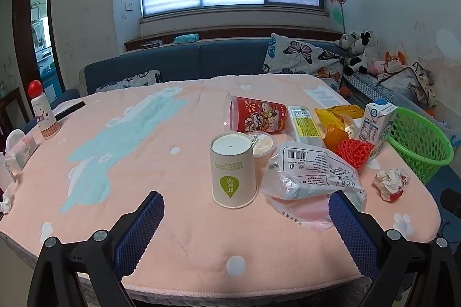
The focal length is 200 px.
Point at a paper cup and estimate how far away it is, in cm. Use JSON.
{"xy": [231, 148], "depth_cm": 24.4}
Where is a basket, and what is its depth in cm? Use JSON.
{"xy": [417, 144], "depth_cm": 47.7}
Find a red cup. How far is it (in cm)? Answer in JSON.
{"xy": [246, 114], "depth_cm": 35.8}
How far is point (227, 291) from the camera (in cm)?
16.9
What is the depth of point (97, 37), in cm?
125.6
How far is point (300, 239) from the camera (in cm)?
22.0
